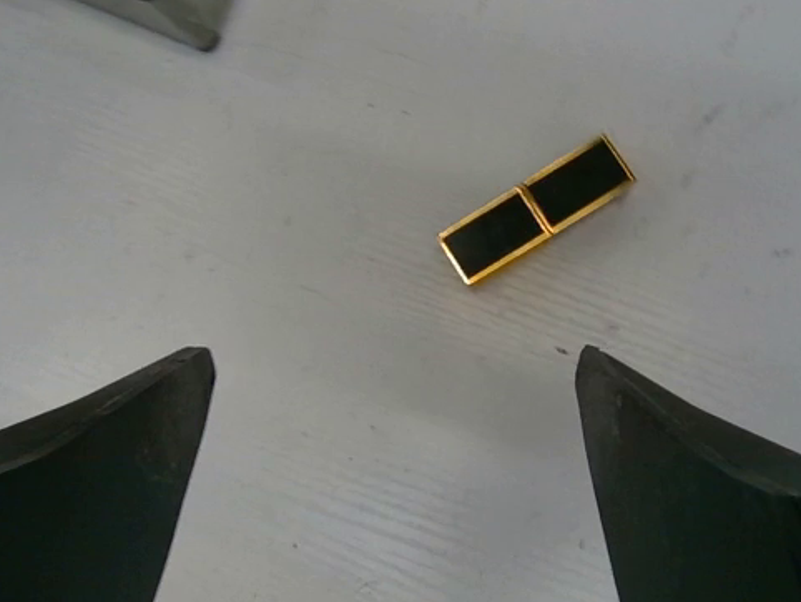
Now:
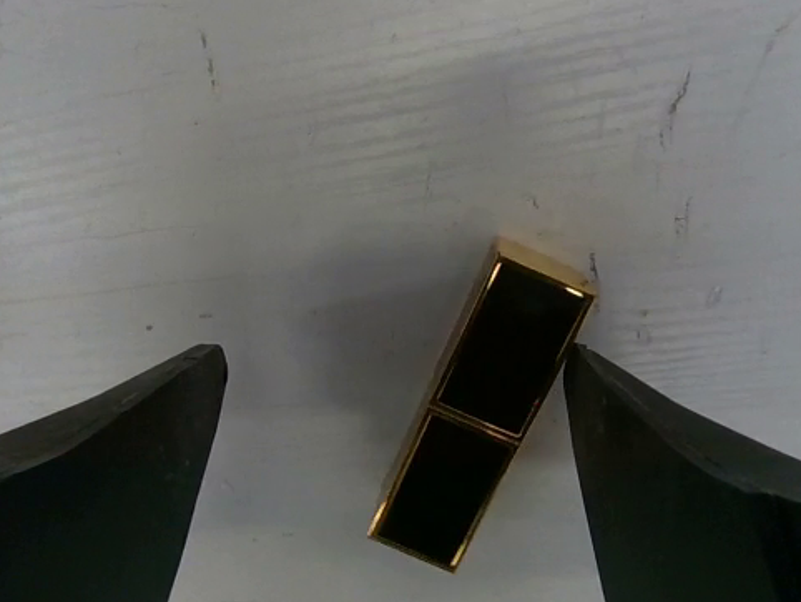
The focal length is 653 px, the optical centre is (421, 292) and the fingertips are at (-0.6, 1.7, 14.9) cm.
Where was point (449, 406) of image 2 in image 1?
[528, 192]
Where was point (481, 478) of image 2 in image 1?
[520, 240]
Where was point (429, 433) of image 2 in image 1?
[508, 201]
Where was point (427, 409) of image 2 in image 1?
[514, 191]
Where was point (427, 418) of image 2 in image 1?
[513, 193]
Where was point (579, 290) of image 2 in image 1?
[625, 168]
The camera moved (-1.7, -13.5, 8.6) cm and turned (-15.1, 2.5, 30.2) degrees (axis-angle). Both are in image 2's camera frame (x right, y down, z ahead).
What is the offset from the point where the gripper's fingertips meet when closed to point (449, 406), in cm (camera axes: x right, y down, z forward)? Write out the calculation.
In image 1: (528, 192)
Lens distortion: small
Without the rotation = (528, 192) rotated by (15.1, -2.5, -30.2) degrees = (391, -25)
Parallax in y = -25 - 406 = -431 px
Pixels from centre = -25 - 292 = -317 px
Depth = (focal length * move down - pixels from centre * move ahead) / parallax = (653 * (-13.5) - (-317) * 8.6) / (-431) = (-8815.5 - (-2726.2)) / (-431) = -6089.3 / (-431) = 14.1 cm
Right of the camera = (x - centre x) * depth / focal length = (449 - 421) * 14.1 / 653 = 0.6 cm
Down from the camera = (y - centre y) * depth / focal length = (406 - 292) * 14.1 / 653 = 2.5 cm
From the fingertips = (right, down, depth) - fingertips = (0.6, 2.5, 14.1) - (-0.6, 1.7, 14.9) = (1.2, 0.8, -0.8) cm
Would the fingertips close on that exact spot? yes
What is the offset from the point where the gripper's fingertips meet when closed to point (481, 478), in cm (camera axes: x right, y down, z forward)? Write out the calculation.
In image 1: (520, 240)
Lens distortion: small
Without the rotation = (520, 240) rotated by (15.1, -2.5, -30.2) degrees = (409, 28)
Parallax in y = 28 - 478 = -450 px
Pixels from centre = 28 - 292 = -264 px
Depth = (focal length * move down - pixels from centre * move ahead) / parallax = (653 * (-13.5) - (-264) * 8.6) / (-450) = (-8815.5 - (-2270.4)) / (-450) = -6545.1 / (-450) = 14.5 cm
Right of the camera = (x - centre x) * depth / focal length = (481 - 421) * 14.5 / 653 = 1.3 cm
Down from the camera = (y - centre y) * depth / focal length = (478 - 292) * 14.5 / 653 = 4.1 cm
From the fingertips = (right, down, depth) - fingertips = (1.3, 4.1, 14.5) - (-0.6, 1.7, 14.9) = (1.9, 2.4, -0.4) cm
Would the fingertips close on that exact spot? maybe
